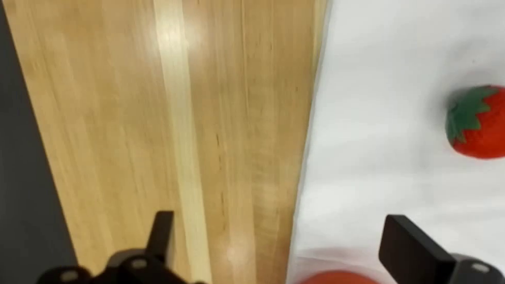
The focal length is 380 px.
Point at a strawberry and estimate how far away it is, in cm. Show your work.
Position in the image: (495, 124)
Opposite edges: (492, 85), (492, 158)
Span in the image = 158 − 85 = 73 px
Physical span ≈ 4.5 cm
Depth = focal length × physical span / span in the image = 380 × 4.5 / 73 = 23.4 cm
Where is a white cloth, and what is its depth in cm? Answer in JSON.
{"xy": [386, 170], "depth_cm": 29.8}
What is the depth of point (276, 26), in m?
0.290
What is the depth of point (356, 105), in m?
0.287
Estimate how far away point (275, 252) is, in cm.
38.2
